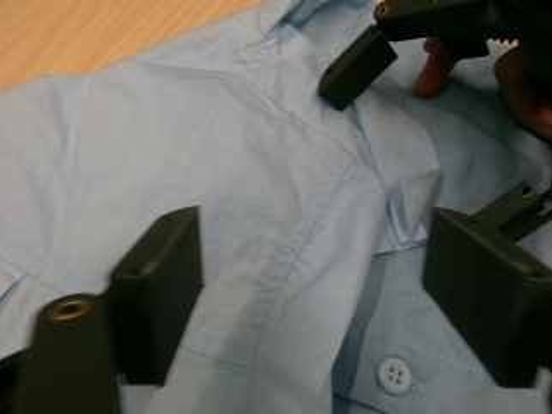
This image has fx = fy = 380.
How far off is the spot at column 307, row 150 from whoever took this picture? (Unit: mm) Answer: ~184 mm.
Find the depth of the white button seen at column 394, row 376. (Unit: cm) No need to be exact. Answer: ~13 cm.
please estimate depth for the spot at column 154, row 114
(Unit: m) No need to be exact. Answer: ~0.19 m.
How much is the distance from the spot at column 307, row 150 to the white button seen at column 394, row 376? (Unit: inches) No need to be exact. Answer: ~4 in.
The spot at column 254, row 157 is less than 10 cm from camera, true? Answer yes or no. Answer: No.
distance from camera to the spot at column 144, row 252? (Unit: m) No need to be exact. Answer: ~0.08 m.
